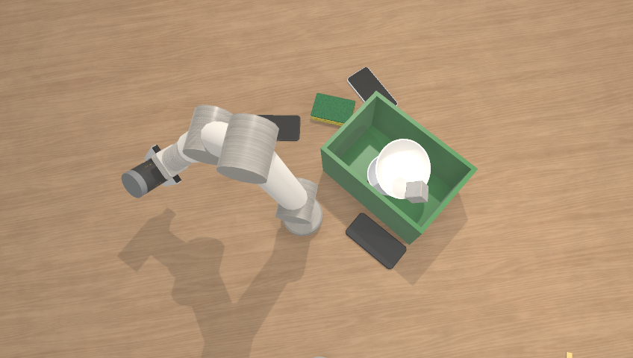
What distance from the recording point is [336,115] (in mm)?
1158

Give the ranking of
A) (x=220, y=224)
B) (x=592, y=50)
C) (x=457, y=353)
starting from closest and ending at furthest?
(x=457, y=353) < (x=220, y=224) < (x=592, y=50)

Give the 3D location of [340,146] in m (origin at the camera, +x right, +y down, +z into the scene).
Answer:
(0.060, -0.082, 1.066)

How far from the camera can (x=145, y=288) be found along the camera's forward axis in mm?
1075

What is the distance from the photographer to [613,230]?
1.06 m

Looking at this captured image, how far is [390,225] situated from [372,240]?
2.38 inches

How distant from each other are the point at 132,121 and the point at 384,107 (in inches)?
28.57

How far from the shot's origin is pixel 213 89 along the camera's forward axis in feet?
4.04

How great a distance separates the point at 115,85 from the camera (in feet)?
4.12

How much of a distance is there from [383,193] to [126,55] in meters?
0.89

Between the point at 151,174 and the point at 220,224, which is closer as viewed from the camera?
the point at 151,174

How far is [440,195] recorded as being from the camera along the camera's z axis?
3.621 ft

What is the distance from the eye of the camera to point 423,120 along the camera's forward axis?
46.09 inches

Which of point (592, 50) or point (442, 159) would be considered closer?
point (442, 159)

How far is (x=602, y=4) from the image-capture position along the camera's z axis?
4.100ft

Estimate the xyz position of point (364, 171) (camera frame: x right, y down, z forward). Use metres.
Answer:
(0.130, -0.019, 1.133)

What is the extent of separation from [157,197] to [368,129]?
2.000 feet
